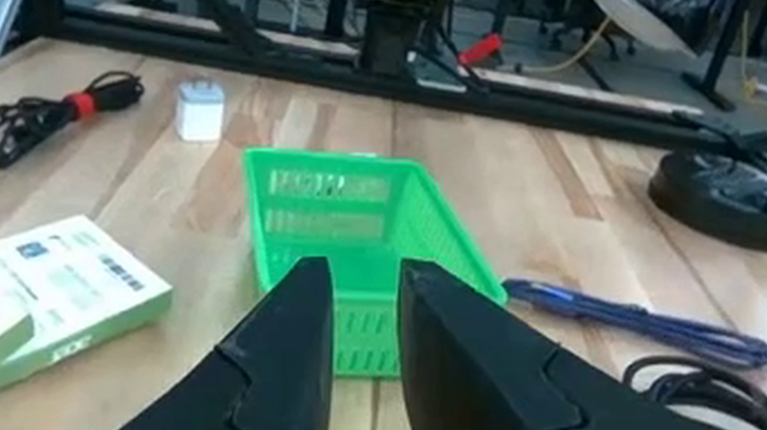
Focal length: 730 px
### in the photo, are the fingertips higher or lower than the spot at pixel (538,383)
Higher.

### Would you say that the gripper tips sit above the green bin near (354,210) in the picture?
No.

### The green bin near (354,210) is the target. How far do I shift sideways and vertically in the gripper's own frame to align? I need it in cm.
Right: 1.7 cm / down: 12.9 cm.

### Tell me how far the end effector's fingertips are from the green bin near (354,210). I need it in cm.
Approximately 35.0 cm.

